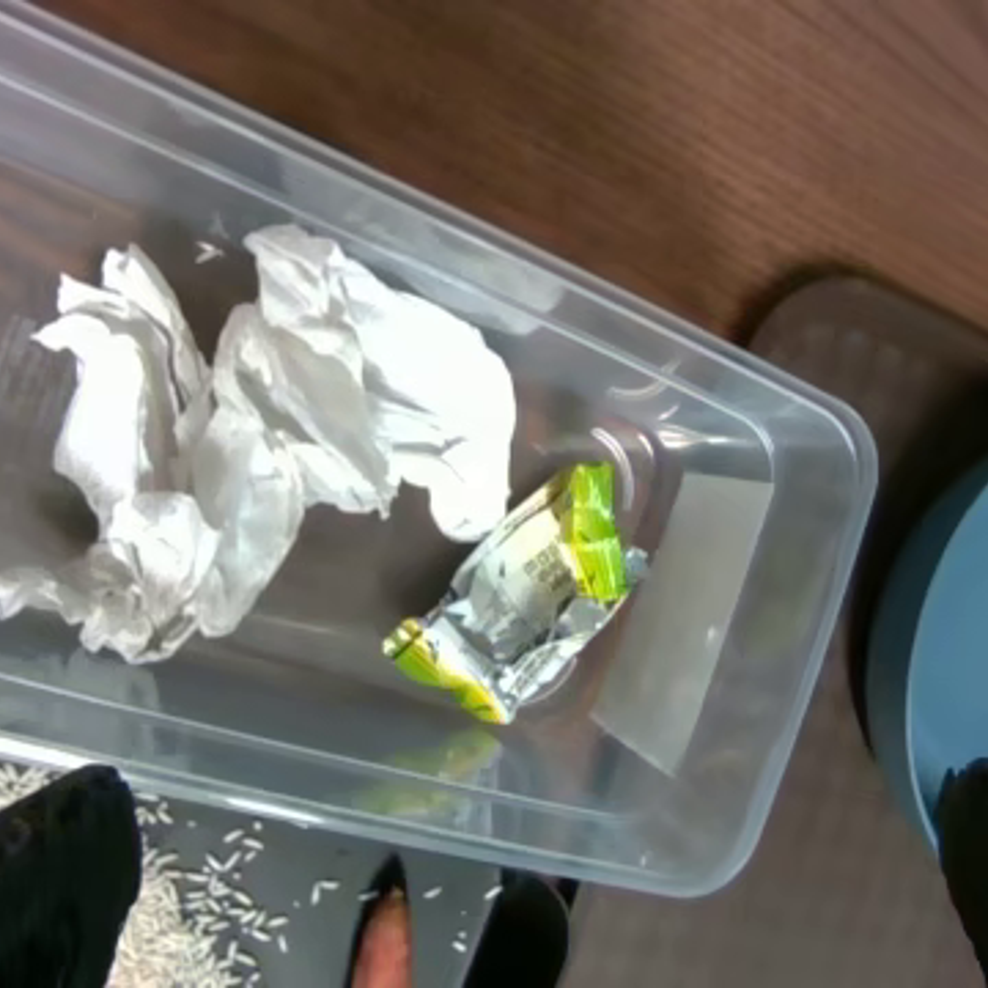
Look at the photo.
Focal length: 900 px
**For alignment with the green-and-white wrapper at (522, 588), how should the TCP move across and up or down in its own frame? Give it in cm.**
0.3 cm to the left; 8.6 cm down

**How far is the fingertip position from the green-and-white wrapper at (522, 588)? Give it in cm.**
20.2 cm

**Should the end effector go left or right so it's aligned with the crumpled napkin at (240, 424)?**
left

